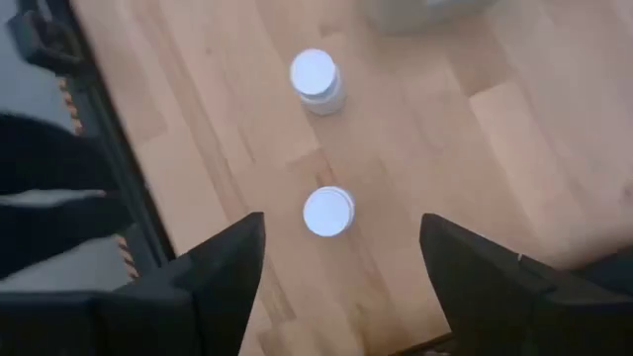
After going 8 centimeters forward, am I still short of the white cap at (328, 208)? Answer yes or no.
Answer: yes
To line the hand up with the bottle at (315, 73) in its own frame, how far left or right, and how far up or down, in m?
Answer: left 0.012, up 0.045
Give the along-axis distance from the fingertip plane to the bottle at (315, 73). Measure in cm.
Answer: 15.5
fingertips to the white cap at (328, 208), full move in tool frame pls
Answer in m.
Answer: left 0.002, down 0.046, forward 0.114
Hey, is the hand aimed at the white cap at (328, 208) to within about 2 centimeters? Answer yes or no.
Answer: no
